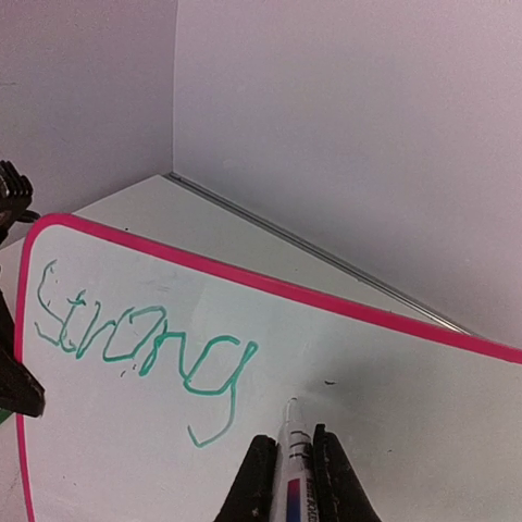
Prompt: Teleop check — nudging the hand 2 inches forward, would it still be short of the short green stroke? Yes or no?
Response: yes

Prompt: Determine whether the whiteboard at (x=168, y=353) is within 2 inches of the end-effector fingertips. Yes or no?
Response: no

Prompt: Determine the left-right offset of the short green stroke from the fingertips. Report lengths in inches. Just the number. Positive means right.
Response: -2.5

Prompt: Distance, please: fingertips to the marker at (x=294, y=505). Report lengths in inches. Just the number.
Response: 1.3

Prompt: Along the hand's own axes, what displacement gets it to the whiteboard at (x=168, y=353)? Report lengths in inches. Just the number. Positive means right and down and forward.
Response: -2.4, 1.0, 2.7

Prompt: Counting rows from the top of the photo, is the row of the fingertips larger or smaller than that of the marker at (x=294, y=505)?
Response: smaller

